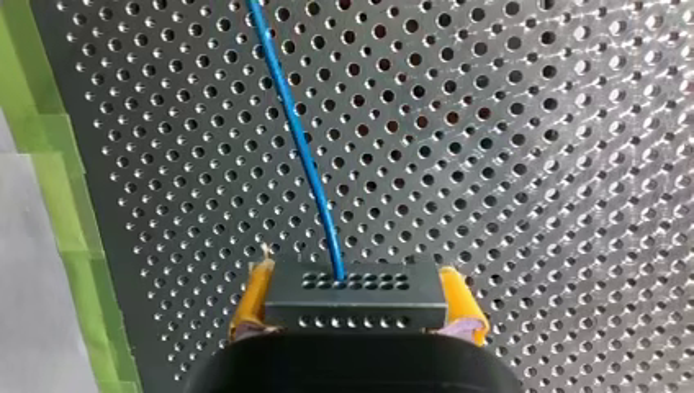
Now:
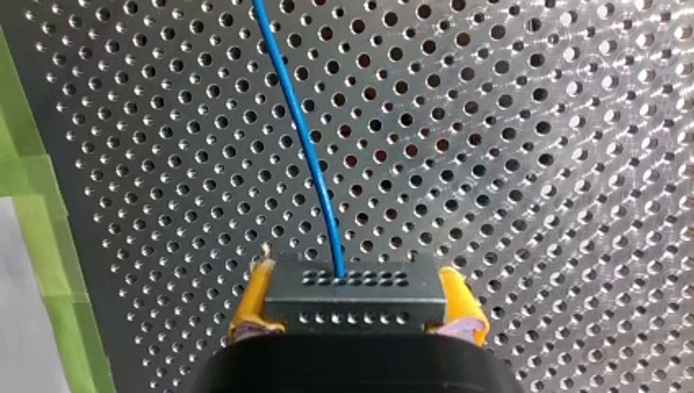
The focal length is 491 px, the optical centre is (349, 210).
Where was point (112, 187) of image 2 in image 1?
[128, 148]
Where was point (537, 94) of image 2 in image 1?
[546, 71]
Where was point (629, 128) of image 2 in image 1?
[633, 108]
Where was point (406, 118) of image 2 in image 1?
[418, 90]
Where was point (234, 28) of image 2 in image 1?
out of view
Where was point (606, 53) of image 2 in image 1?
[615, 33]
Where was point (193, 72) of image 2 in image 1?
[211, 37]
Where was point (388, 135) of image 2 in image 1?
[400, 106]
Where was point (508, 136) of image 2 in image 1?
[515, 112]
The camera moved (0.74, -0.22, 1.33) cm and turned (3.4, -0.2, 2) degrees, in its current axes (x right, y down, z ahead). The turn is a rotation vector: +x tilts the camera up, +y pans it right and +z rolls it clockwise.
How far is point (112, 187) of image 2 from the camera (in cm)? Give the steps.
In image 1: (128, 148)
Lens distortion: small
With the camera's turn undone = (128, 148) rotated by (-3.4, 0.2, -2) degrees = (130, 185)
Disparity in x = 130 - 112 = 18 px
Pixels from centre = 130 - 349 = -219 px
Depth = (focal length × move right - pixels from centre × move ahead) / disparity = (491 × 0.74 - (-219) × 1.33) / 18 = (363.34 - (-291.27)) / 18 = 654.61 / 18 = 36.4 cm
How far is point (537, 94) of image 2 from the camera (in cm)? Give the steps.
In image 1: (546, 71)
Lens distortion: small
With the camera's turn undone = (546, 71) rotated by (-3.4, 0.2, -2) degrees = (541, 95)
Disparity in x = 541 - 537 = 4 px, too small to triangulate
Estimated depth ≈ 30.1 cm
